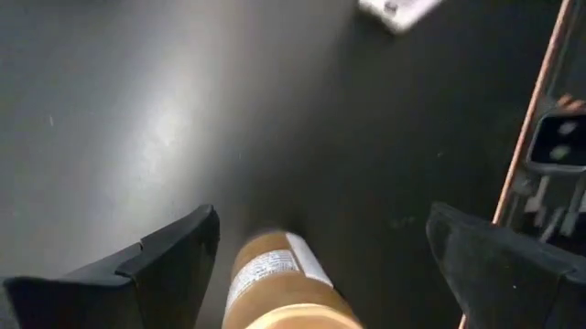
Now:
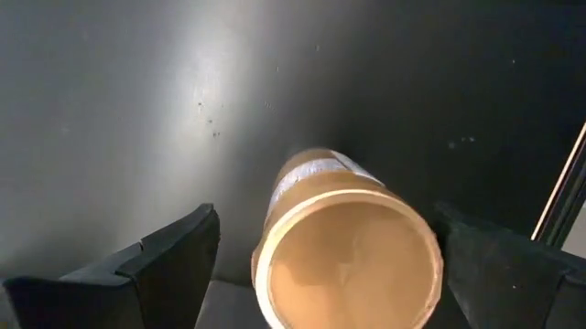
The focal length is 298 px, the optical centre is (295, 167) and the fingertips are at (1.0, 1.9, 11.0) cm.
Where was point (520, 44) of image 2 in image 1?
[451, 134]
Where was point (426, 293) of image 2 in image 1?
out of view
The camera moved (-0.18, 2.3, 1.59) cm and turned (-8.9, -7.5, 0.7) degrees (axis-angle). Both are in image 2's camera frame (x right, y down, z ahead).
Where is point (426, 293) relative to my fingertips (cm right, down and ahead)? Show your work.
In image 1: out of view, so can't triangulate
Depth ≈ 9.2 cm
Right of the camera = (x - centre x) × depth / focal length = (426 - 295) × 9.2 / 298 = 4.0 cm
Down from the camera = (y - centre y) × depth / focal length = (293 - 167) × 9.2 / 298 = 3.9 cm
Offset = (right, down, depth) - fingertips = (4.0, 3.9, 9.2) - (1.0, 1.9, 11.0) = (3.0, 2.0, -1.8) cm
Between the fingers? maybe
